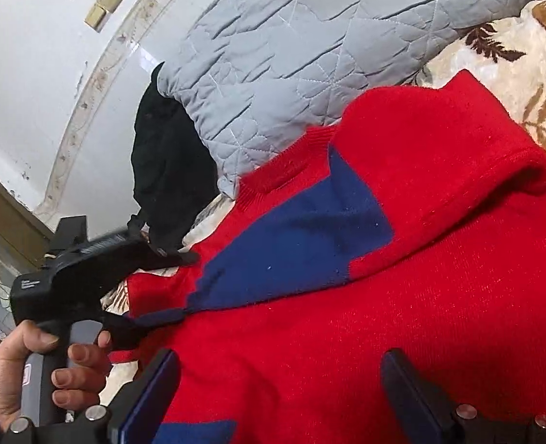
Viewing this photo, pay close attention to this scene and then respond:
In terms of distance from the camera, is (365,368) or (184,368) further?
(184,368)

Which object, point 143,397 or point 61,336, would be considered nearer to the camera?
point 143,397

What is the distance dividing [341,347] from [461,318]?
0.194ft

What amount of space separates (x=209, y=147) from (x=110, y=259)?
244mm

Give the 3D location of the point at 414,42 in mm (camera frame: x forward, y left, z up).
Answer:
(264, -154, 209)

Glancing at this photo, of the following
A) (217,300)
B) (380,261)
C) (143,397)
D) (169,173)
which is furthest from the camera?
(169,173)

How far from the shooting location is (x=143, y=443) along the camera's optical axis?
0.207 ft

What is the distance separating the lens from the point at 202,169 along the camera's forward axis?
575 mm

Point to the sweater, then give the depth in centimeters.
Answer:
(440, 276), 11.9 centimeters

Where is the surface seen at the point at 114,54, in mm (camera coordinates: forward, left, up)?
(742, 494, 555)

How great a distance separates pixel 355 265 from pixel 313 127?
208 millimetres

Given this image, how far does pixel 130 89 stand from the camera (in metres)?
0.813

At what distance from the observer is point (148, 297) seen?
1.210 ft

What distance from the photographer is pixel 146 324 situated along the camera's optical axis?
10.88 inches

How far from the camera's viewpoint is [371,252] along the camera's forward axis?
15.9 cm

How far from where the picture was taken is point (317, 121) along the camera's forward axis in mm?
330

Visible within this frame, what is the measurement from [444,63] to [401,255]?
24.2 cm

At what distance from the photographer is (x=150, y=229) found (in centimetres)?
63.4
